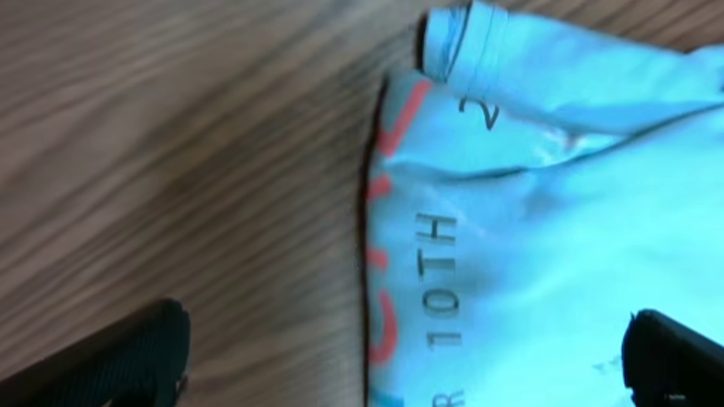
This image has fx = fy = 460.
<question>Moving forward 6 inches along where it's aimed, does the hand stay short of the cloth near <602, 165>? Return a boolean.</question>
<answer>False</answer>
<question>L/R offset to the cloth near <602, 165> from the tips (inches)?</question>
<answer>Right 3.0 inches.</answer>
